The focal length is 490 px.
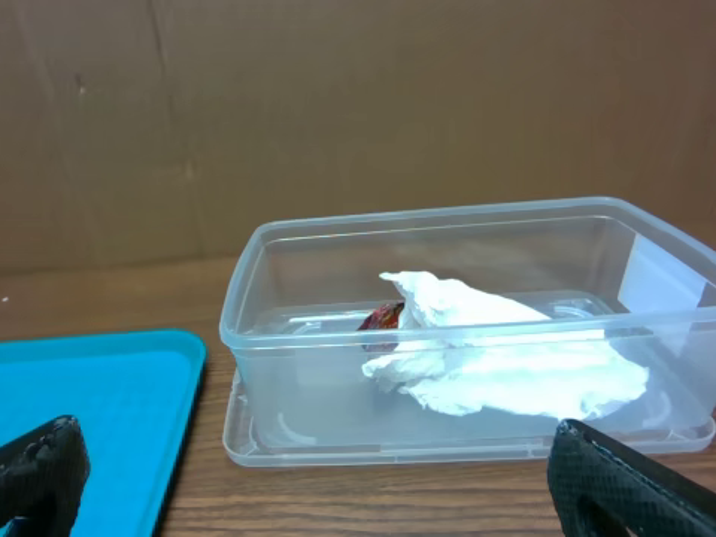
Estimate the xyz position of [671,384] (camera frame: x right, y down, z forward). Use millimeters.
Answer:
(192, 71, 314)

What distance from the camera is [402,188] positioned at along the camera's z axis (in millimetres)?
612

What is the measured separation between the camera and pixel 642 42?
1.820 ft

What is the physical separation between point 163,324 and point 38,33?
1.170 ft

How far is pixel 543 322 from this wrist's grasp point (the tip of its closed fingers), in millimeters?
221

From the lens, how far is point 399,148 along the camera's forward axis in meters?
0.588

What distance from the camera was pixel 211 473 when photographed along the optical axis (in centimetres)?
31.6

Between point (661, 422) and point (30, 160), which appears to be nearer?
point (661, 422)

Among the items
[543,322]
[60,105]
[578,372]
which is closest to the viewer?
[543,322]

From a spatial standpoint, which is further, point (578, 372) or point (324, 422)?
point (578, 372)

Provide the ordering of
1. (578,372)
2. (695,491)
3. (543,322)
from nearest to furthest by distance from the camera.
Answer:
(695,491)
(543,322)
(578,372)

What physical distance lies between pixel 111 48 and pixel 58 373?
358 mm

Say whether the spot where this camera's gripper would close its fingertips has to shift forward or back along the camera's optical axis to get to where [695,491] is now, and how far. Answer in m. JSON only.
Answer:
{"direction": "back", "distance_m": 0.026}

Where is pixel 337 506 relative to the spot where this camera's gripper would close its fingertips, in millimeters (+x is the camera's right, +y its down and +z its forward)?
(-4, 109, 198)

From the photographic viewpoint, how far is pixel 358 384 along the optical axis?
0.303 m

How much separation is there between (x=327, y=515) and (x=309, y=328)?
194mm

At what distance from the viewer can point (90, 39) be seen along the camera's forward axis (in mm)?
511

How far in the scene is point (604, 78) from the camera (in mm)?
568

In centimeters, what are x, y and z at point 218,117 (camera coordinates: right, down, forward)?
(-16.5, -17.9, 55.7)

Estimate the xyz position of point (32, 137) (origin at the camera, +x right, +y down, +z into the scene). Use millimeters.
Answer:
(-398, -160, 553)

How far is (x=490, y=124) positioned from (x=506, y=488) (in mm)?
419

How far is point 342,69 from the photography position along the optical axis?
54.4 cm

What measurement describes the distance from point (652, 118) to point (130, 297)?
0.648m

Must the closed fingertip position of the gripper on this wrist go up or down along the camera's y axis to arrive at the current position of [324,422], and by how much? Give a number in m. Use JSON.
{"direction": "down", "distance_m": 0.069}

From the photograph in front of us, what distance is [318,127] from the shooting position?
0.571m

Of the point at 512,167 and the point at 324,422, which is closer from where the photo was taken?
the point at 324,422

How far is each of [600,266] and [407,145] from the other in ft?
0.827
